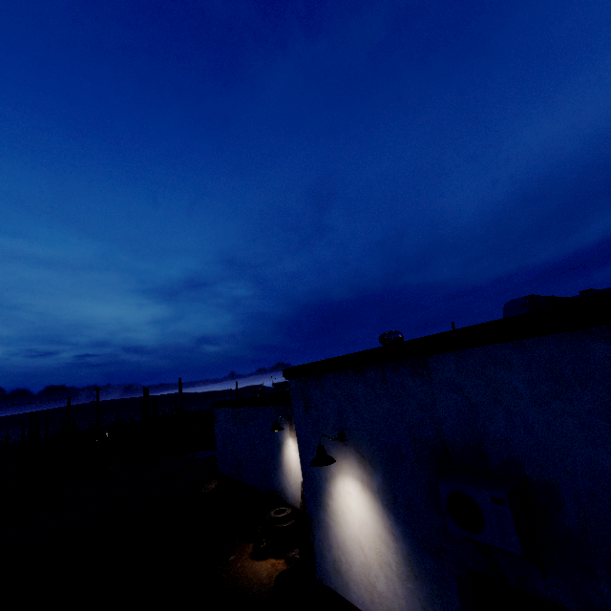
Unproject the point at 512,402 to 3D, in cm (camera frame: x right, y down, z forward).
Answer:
(229, 107, 338)

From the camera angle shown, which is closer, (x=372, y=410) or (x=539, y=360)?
(x=539, y=360)

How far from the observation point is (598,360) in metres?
2.81

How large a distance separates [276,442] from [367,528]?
6.24 m

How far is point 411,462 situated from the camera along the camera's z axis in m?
4.44

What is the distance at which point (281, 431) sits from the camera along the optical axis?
10.6 m

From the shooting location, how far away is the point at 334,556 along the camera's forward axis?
19.1ft

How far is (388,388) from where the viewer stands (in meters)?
4.80

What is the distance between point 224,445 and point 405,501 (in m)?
12.6

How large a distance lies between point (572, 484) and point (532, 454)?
363mm

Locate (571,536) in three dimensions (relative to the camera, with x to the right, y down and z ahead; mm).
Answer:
(2577, 2235, 2961)

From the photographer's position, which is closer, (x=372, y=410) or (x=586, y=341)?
(x=586, y=341)

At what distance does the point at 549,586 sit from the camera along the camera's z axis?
3.10m

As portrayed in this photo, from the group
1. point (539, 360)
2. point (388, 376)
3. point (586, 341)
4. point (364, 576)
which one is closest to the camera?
point (586, 341)

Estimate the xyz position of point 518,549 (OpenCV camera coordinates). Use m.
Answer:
(2.07, 2.36, 2.96)

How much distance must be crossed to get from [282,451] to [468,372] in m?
8.50

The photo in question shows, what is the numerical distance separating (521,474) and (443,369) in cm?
132

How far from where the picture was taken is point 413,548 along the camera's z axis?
173 inches

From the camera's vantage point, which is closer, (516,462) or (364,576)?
(516,462)

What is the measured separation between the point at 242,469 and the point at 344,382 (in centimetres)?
1028

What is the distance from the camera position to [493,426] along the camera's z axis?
3543mm

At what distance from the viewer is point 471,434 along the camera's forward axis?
3748 millimetres

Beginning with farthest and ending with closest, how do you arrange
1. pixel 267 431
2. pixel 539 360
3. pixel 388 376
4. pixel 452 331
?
pixel 267 431, pixel 388 376, pixel 452 331, pixel 539 360
